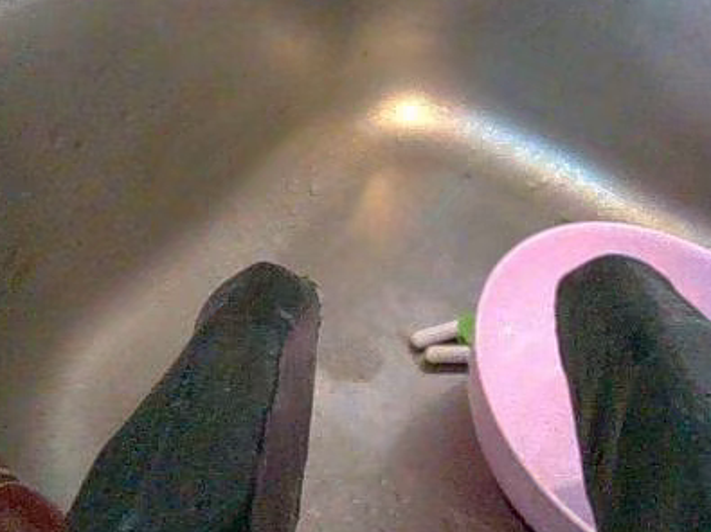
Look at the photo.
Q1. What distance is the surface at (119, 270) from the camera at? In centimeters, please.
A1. 27.2 centimeters

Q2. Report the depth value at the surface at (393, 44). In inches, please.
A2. 12.7 inches

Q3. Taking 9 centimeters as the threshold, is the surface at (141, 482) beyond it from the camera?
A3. no

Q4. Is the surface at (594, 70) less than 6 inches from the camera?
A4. no

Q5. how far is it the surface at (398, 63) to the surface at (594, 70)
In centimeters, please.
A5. 8.9 centimeters

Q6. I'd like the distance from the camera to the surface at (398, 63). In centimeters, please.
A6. 33.0 centimeters

